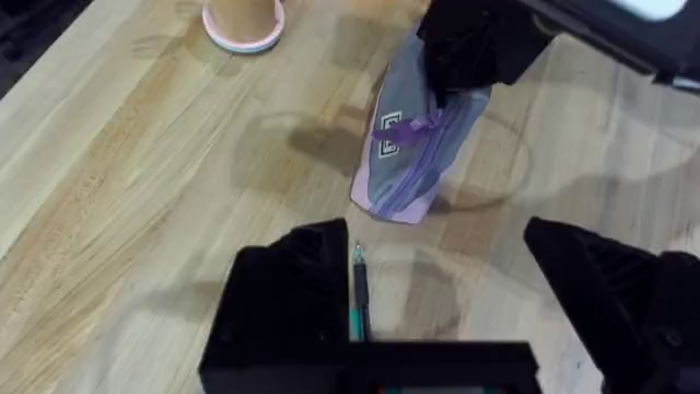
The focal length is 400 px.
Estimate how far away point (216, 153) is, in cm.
36.4
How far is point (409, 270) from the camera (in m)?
0.358
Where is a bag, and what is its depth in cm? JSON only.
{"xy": [413, 141], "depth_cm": 30.5}
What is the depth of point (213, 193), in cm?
35.2
